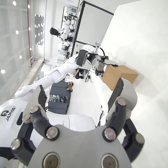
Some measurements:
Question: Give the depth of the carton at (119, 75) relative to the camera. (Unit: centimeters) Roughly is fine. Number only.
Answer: 26

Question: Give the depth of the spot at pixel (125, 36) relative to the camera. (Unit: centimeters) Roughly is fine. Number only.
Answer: 41

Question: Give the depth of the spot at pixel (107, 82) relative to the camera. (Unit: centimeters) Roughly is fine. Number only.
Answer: 32

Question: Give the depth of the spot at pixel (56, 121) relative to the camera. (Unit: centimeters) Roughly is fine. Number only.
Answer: 46

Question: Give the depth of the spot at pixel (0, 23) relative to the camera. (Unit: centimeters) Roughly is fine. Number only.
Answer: 299

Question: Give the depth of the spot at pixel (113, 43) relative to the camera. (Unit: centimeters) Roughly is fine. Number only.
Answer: 50

